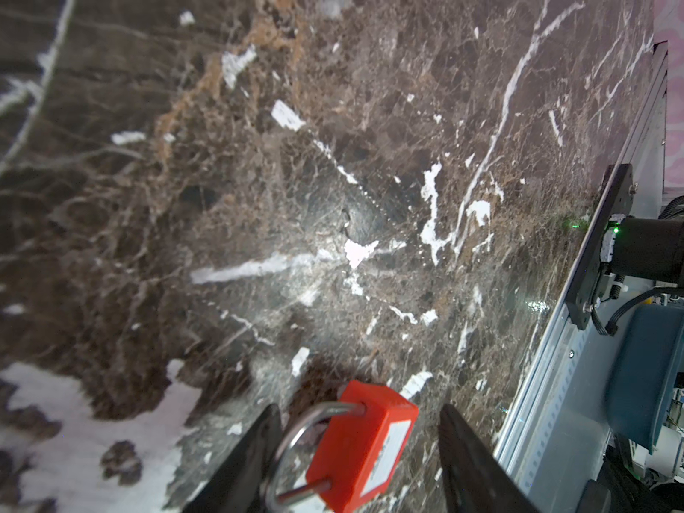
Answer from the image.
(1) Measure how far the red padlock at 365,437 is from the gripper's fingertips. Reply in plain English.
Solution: Straight-line range from the fingertips to the red padlock at 365,437: 0.6in.
